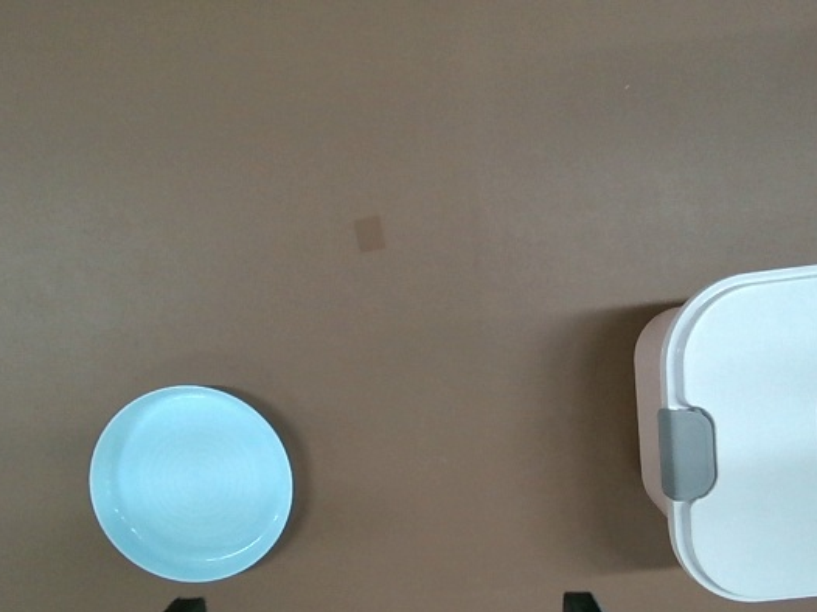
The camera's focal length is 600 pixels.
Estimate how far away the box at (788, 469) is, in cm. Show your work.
True size ≈ 23.1 cm
Edges: (773, 271), (798, 596)
Size in pixels = √((798 - 773)² + (596 - 271)²) = 326 px
Distance from the camera = focal length · true size / size in pixels = 600 · 23.1 / 326 = 42.5 cm
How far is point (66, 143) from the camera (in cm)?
53.3
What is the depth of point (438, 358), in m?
0.558
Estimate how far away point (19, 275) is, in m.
0.546
